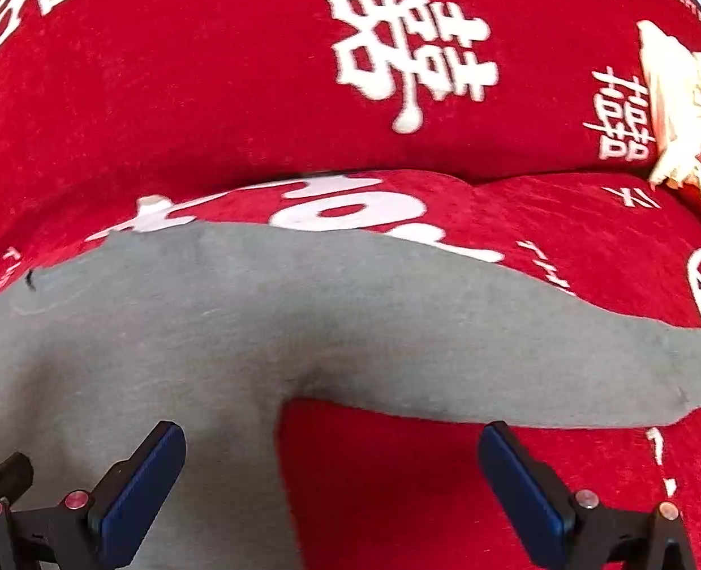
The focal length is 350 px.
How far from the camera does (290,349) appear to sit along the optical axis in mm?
186

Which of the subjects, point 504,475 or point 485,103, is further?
point 485,103

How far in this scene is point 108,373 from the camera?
17.7 cm

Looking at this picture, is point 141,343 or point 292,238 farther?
point 292,238

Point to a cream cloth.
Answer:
(679, 103)

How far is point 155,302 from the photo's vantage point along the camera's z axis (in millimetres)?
220

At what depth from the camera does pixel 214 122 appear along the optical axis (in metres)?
0.29

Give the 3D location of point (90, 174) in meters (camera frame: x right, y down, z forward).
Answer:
(-0.267, -0.126, 0.277)

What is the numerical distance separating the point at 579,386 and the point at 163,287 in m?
0.29

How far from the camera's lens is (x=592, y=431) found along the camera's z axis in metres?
0.16

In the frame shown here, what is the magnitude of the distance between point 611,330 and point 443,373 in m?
0.17

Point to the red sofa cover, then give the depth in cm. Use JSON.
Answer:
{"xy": [203, 81], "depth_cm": 26.4}

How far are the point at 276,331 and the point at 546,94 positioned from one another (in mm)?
419

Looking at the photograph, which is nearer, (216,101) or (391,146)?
(216,101)

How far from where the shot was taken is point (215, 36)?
0.25 metres

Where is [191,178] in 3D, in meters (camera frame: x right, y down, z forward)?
(-0.164, -0.116, 0.328)

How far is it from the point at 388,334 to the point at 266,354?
0.07 meters

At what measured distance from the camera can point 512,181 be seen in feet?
1.33

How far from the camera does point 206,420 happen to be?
0.511 feet
